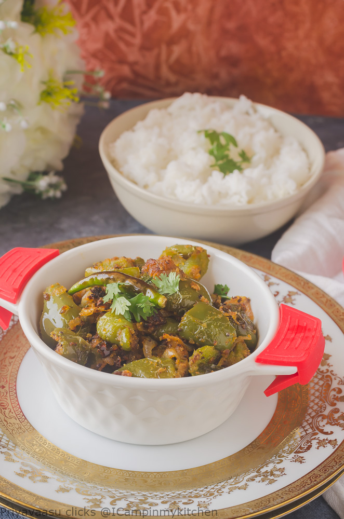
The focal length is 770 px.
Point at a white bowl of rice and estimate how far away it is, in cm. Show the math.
Position in the image: (191, 177)
Edges: (101, 156), (319, 174)
Size in pixels = sqrt((319 - 101)**2 + (174 - 156)**2) = 219 px
Physical size ~ 16.0 cm
Distance from the camera = focal length * physical size / size in pixels = 770 * 16.0 / 219 = 56.3 cm
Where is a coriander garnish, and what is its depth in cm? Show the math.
Position in the image: (224, 151)
Edges: (207, 130), (239, 171)
Size in pixels = sqrt((239 - 207)**2 + (171 - 130)**2) = 52 px
Physical size ~ 3.9 cm
Distance from the camera = focal length * physical size / size in pixels = 770 * 3.9 / 52 = 57.8 cm
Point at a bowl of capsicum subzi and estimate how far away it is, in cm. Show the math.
Position in the image: (149, 335)
Edges: (22, 324), (294, 370)
Size in pixels = sqrt((294 - 22)**2 + (370 - 324)**2) = 276 px
Physical size ~ 14.4 cm
Distance from the camera = focal length * physical size / size in pixels = 770 * 14.4 / 276 = 40.2 cm
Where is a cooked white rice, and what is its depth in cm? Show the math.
Position in the image: (190, 161)
Edges: (111, 144), (307, 164)
Size in pixels = sqrt((307 - 111)**2 + (164 - 144)**2) = 197 px
Physical size ~ 14.8 cm
Distance from the camera = focal length * physical size / size in pixels = 770 * 14.8 / 197 = 57.8 cm
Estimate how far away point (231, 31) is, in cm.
72.2
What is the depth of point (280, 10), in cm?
69.5
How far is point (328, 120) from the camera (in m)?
0.750
